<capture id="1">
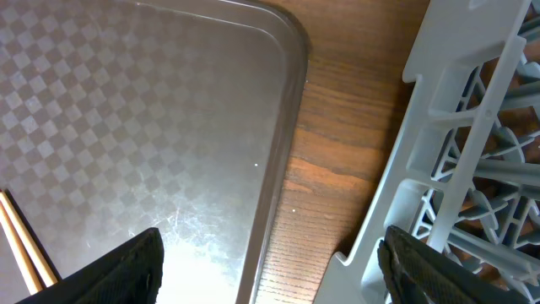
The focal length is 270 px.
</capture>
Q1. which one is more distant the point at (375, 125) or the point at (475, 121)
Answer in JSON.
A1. {"value": "point at (375, 125)"}

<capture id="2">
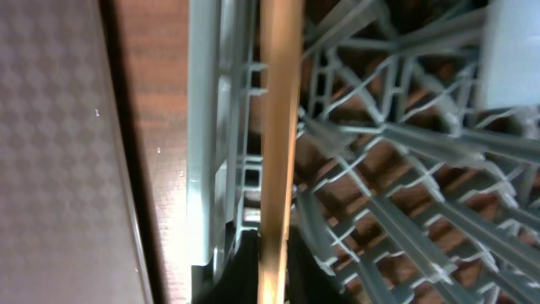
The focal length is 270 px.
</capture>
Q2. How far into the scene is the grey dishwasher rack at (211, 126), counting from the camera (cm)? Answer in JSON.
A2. {"value_cm": 10}

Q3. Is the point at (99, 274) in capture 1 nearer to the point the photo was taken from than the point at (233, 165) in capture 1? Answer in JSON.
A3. {"value": true}

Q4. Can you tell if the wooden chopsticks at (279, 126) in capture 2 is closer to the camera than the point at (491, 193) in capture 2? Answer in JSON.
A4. {"value": true}

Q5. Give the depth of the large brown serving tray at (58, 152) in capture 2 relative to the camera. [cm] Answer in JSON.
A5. {"value_cm": 20}

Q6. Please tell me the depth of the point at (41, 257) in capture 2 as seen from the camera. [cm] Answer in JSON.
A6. {"value_cm": 22}

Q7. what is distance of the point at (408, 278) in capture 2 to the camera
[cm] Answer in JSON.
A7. {"value_cm": 22}

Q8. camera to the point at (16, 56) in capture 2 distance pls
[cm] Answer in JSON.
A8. {"value_cm": 19}

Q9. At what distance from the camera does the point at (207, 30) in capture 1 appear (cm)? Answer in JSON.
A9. {"value_cm": 23}

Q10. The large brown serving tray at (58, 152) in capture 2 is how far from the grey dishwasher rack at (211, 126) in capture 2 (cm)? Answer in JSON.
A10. {"value_cm": 17}

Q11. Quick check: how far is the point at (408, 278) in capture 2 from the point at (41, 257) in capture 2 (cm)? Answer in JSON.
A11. {"value_cm": 30}

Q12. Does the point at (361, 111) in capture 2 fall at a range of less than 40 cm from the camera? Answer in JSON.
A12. {"value": true}

